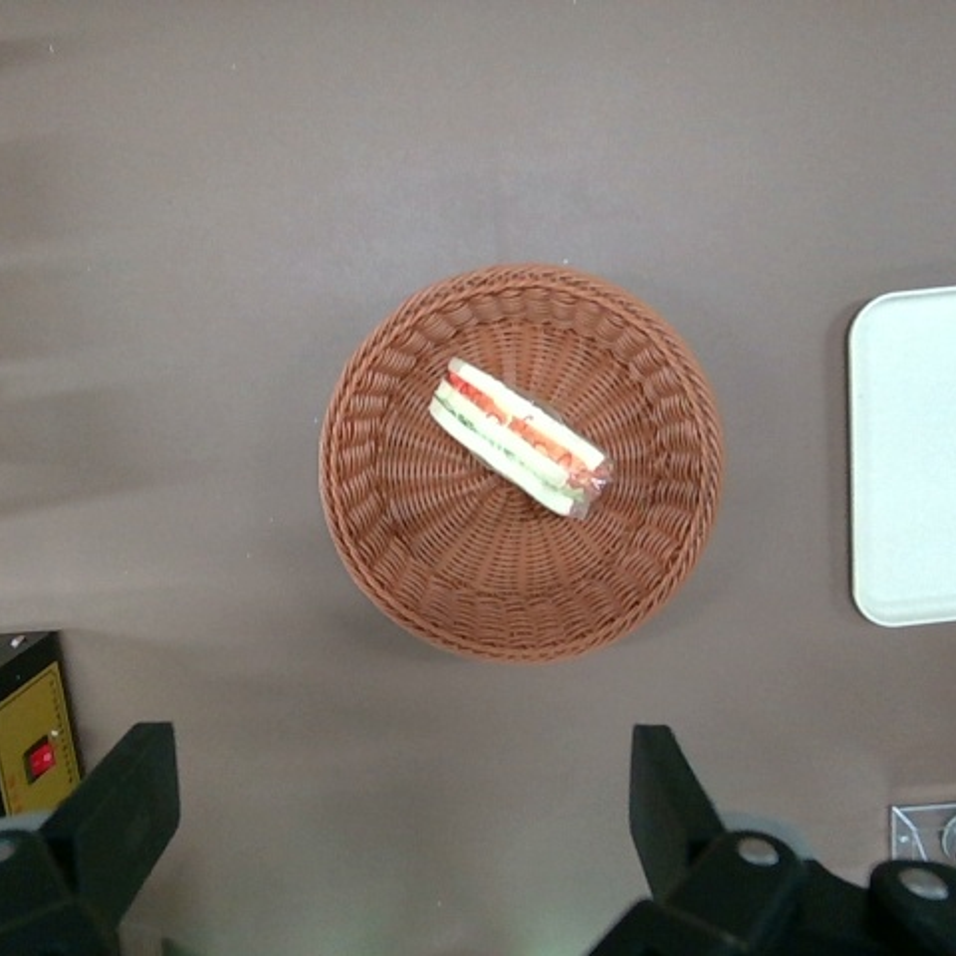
1. the basket broader than 65 centimeters
No.
2. the sandwich broader than 2.4 centimeters
Yes.
3. The sandwich and the basket: which of them is farther from the lens?
That's the basket.
4. How far does the sandwich at x=518, y=441 sit from the basket at x=423, y=538, in cm?
Roughly 14.1 centimeters.
